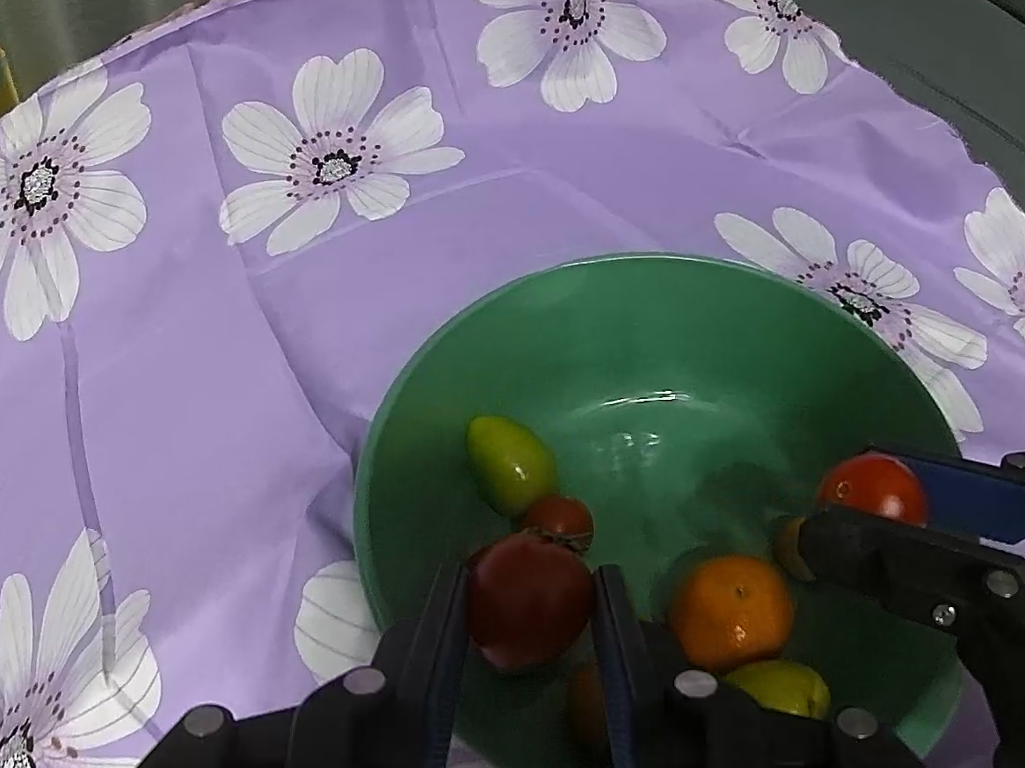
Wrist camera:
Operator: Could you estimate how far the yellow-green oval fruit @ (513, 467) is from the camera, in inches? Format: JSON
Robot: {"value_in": 8.4}
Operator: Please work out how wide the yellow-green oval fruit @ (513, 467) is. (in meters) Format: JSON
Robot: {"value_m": 0.031}
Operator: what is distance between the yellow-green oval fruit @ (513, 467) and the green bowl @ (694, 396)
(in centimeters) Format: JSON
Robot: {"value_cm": 9.6}
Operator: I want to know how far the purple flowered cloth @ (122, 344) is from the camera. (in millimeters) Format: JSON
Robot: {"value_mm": 316}
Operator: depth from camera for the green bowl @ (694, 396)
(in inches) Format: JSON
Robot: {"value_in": 9.8}
